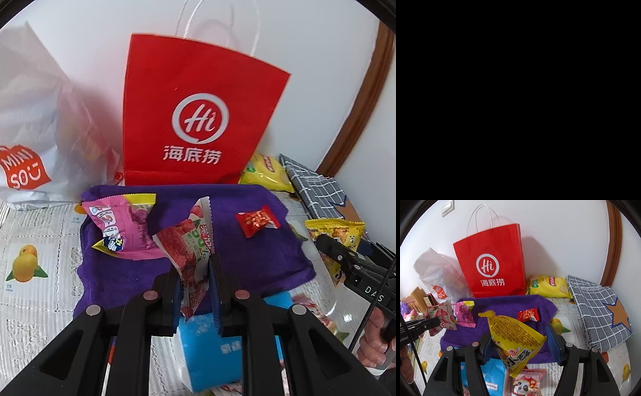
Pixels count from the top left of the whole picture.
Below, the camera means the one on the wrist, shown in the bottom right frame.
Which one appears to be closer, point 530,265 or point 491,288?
point 491,288

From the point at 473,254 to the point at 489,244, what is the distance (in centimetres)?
6.9

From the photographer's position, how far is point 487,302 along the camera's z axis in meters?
0.341

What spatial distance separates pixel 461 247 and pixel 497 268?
0.150m

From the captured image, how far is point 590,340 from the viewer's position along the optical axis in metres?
0.183

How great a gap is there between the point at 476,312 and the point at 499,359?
22.0cm

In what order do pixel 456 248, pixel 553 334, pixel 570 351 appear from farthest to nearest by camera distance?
pixel 456 248, pixel 553 334, pixel 570 351

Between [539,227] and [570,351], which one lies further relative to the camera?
[539,227]

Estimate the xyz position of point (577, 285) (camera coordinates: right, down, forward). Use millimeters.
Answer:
(224, -71, 326)

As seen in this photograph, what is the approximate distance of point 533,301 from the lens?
318mm

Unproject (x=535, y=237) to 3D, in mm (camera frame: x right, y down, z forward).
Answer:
(53, -255, 297)

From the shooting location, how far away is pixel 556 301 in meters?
0.338

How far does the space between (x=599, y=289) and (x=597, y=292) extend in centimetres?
3.9

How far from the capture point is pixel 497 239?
0.206 meters

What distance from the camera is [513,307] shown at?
329 mm

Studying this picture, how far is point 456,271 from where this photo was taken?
0.320 metres

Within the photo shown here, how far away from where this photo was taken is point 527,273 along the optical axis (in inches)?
16.11
